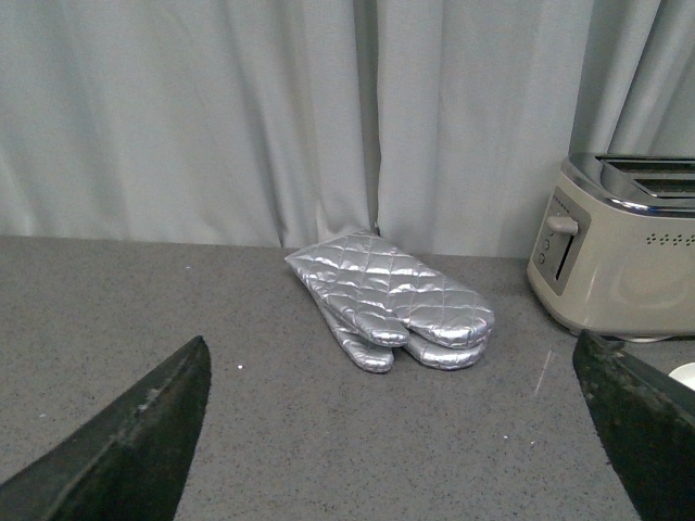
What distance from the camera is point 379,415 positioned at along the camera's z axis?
0.428 m

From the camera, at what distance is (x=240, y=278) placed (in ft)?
2.044

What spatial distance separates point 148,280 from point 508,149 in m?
0.532

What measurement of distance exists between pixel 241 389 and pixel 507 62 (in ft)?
1.625

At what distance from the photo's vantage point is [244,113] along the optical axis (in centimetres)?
58.4

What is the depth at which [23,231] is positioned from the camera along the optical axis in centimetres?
70.5

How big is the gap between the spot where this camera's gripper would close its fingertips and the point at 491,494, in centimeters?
33.0

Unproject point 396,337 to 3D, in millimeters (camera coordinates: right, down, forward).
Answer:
(52, 74, 457)

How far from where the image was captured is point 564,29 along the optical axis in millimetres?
500

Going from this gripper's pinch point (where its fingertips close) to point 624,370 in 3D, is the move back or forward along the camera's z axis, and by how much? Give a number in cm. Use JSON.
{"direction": "back", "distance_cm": 2.0}

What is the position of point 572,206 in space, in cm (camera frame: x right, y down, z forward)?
(25.7, -6.9, 49.1)

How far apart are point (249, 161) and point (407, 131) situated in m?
0.226

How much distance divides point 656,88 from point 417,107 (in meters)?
0.303

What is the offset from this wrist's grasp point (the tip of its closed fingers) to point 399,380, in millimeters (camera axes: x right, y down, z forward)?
(46, 104, 367)

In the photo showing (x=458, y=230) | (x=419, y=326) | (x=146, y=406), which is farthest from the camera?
(x=458, y=230)

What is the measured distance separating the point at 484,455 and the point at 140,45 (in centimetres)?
61.3

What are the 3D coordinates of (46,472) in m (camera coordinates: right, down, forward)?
(-0.043, 0.029, 0.061)

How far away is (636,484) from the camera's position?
80 millimetres

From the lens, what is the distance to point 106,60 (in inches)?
21.79

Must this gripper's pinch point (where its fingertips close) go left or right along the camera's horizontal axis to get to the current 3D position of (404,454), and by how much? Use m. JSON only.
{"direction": "right", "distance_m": 0.042}

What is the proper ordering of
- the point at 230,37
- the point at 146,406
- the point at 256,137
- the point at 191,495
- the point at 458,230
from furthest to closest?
the point at 458,230, the point at 256,137, the point at 230,37, the point at 191,495, the point at 146,406

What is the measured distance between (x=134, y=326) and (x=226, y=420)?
19.6 centimetres

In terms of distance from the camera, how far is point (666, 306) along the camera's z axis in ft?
1.611

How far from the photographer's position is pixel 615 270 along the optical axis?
47.1 cm

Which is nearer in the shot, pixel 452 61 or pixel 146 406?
pixel 146 406

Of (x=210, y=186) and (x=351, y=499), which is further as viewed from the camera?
(x=210, y=186)
